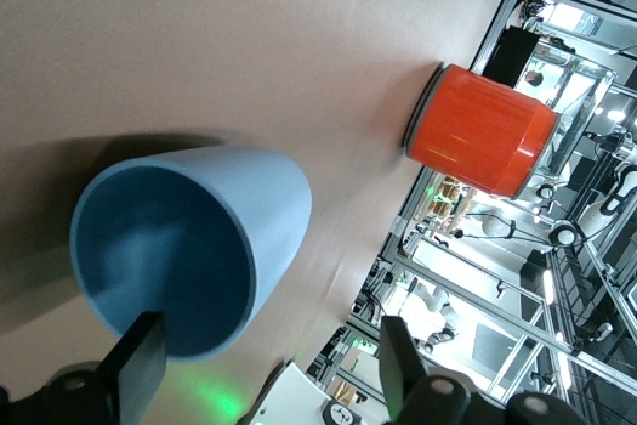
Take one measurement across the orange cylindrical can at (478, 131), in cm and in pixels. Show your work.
True size ≈ 16.9 cm
Endpoints: (458, 177), (500, 84)
Size in the image = √((500 - 458)² + (177 - 84)²) = 102 px
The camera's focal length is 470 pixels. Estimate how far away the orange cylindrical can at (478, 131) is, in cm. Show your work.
Depth = focal length · true size / size in the image = 470 · 16.9 / 102 = 77.9 cm
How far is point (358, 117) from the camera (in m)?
0.476
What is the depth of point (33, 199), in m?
0.154
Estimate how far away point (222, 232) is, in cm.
22.3
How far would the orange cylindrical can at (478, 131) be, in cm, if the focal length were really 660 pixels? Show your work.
Depth = focal length · true size / size in the image = 660 · 16.9 / 102 = 109.4 cm
